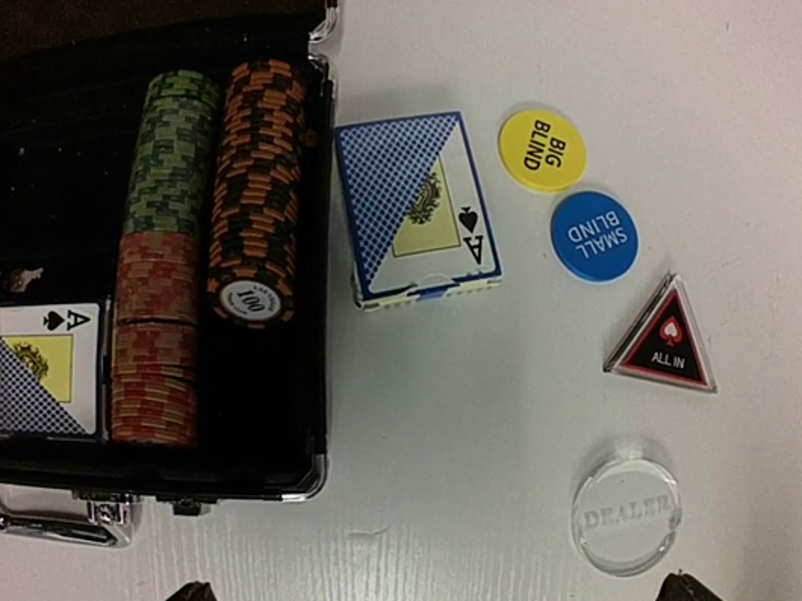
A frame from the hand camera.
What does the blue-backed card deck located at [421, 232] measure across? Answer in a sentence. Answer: In reality, the blue-backed card deck located at [421, 232] is 6.3 cm wide.
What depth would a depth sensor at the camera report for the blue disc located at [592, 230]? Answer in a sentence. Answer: The picture puts the blue disc located at [592, 230] at a depth of 26.3 cm.
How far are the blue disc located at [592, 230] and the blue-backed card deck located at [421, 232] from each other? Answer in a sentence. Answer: Measured point to point, the blue disc located at [592, 230] and the blue-backed card deck located at [421, 232] are 9.5 cm apart.
